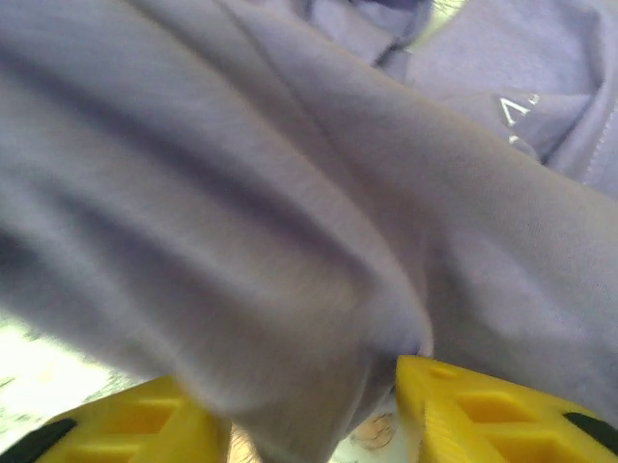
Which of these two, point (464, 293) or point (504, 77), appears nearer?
point (464, 293)

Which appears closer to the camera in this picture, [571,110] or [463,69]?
[571,110]

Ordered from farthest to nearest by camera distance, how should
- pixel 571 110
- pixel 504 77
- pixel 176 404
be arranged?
pixel 504 77 > pixel 571 110 > pixel 176 404

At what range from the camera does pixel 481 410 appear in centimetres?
7.2

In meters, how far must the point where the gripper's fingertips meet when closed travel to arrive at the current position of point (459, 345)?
0.052

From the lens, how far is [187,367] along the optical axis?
0.071 meters

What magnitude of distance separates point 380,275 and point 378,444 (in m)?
0.098

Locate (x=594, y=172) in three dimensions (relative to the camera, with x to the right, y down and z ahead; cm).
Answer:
(11.2, -2.3, 14.8)

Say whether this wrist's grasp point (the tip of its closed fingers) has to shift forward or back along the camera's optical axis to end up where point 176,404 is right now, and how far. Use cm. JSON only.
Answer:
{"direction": "back", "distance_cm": 2.4}

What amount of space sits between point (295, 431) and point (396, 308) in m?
0.035

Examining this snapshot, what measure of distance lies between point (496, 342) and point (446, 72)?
127mm

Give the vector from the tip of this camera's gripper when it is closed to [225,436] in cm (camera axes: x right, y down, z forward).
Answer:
(-2.0, 1.0, -1.0)

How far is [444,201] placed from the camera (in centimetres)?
10.2

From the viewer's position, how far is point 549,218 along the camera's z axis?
0.099 metres

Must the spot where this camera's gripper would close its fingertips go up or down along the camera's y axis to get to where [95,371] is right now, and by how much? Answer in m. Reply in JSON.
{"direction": "down", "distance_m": 0.038}

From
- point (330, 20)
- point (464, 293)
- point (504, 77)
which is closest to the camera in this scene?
point (464, 293)

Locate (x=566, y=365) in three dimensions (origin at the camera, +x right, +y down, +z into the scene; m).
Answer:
(0.075, 0.040, 0.110)

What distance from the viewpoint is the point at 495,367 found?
0.117 metres

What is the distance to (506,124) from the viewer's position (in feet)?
0.452

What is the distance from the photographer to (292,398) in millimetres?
78

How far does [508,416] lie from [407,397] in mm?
22

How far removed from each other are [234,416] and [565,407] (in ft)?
0.196

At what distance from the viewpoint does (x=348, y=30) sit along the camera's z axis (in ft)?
0.670

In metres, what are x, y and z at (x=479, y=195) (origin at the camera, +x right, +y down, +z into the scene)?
(0.044, -0.009, 0.099)

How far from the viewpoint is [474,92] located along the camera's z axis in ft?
0.561

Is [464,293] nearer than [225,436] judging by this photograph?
No

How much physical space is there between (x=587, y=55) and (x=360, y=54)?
0.104 metres
